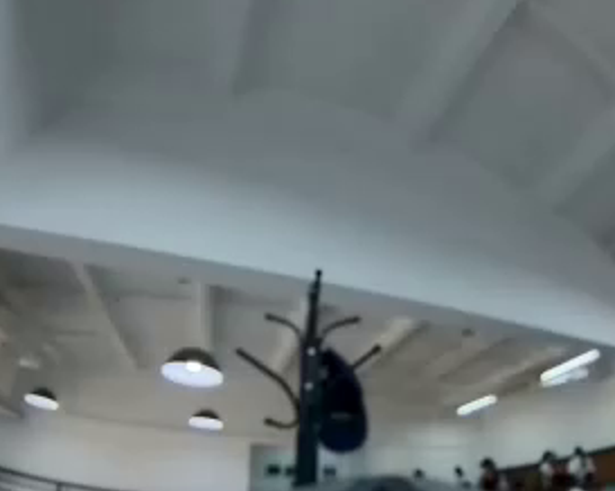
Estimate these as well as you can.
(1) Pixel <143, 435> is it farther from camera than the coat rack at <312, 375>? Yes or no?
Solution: yes
